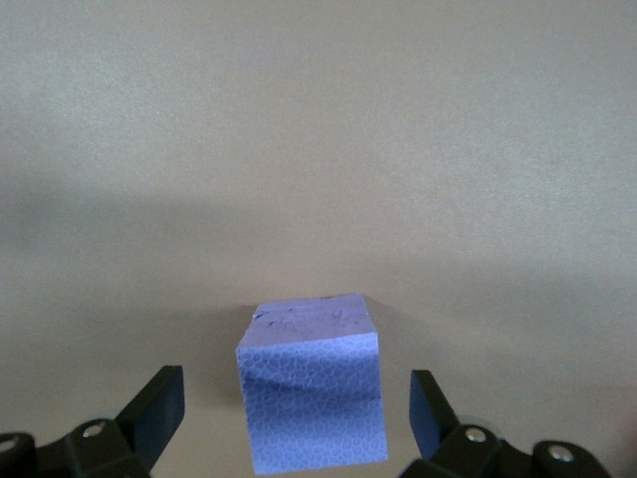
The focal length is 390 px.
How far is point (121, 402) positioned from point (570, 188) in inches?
11.22

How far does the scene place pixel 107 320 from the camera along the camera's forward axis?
0.218m

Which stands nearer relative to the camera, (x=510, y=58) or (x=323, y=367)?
(x=323, y=367)

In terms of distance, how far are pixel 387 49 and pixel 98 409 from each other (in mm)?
262

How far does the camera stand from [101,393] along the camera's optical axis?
22.4 centimetres

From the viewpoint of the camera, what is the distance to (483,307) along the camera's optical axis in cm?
22.1

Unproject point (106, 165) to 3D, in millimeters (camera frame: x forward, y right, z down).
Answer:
(207, -117, -42)

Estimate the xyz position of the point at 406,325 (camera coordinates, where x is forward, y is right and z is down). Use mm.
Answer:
(222, 49, 47)

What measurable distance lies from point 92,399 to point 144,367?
38 mm

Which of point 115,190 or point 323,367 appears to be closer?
point 323,367

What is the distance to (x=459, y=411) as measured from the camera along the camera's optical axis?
22.9 cm

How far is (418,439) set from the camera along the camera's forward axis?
0.136 meters

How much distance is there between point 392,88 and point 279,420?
0.172 meters

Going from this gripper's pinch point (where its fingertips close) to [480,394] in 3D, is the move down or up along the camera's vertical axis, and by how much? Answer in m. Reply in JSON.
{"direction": "down", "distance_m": 0.028}

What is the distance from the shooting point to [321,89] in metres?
0.204

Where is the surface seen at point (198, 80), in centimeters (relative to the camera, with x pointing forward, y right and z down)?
(20.3, -6.5, -8.6)

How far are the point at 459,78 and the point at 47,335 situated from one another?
270 millimetres

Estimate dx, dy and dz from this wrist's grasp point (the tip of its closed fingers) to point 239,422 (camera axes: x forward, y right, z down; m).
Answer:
(0.063, -0.038, 0.044)

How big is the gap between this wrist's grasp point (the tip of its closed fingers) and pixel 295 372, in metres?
0.010

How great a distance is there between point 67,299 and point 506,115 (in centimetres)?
26.4

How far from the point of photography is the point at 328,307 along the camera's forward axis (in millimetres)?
199

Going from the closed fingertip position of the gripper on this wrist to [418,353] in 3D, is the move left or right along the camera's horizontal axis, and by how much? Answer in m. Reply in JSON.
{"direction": "right", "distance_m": 0.067}

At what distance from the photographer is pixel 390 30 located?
0.659 feet

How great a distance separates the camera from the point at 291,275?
0.217 metres
